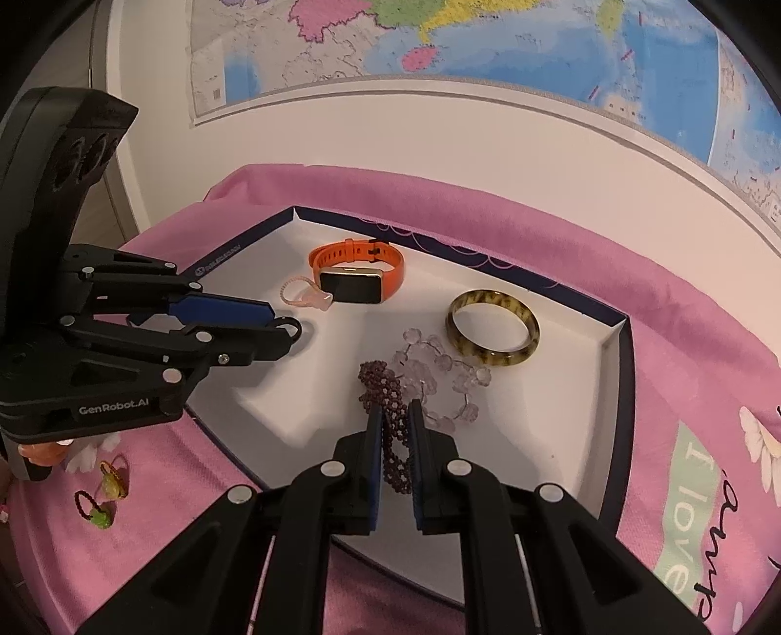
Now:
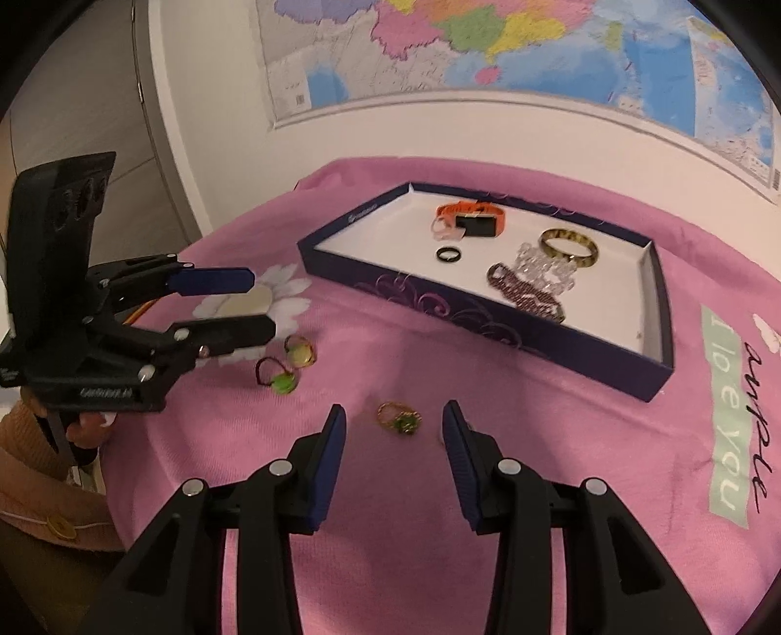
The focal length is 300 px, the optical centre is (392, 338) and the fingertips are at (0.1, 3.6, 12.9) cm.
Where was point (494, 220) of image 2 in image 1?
[378, 279]
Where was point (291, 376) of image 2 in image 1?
[102, 513]
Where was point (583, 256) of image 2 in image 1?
[508, 350]
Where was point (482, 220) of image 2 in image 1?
[360, 279]
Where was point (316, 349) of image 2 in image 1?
[127, 481]
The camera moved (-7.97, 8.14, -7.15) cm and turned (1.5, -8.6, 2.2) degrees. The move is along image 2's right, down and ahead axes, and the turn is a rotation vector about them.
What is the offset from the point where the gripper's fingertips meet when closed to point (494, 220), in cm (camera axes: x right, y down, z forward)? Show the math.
Same point in image 1: (378, 279)
Lens distortion: too large to triangulate
Estimated depth: about 25.9 cm
Right of the camera: about 9.7 cm
Down from the camera: about -11.3 cm
Offset = (right, down, depth) - fingertips = (9.7, -11.3, 25.9) - (0.1, 3.6, 12.9) = (9.6, -14.9, 13.0) cm
Between the fingers? no
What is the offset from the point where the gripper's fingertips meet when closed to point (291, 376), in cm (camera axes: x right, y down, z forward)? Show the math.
Same point in image 1: (102, 513)
Lens distortion: too large to triangulate
Estimated depth: about 17.4 cm
Right of the camera: about -6.1 cm
Down from the camera: about 2.3 cm
Offset = (right, down, depth) - fingertips = (-6.1, 2.3, 17.4) - (0.1, 3.6, 12.9) = (-6.2, -1.3, 4.5) cm
Between the fingers? no
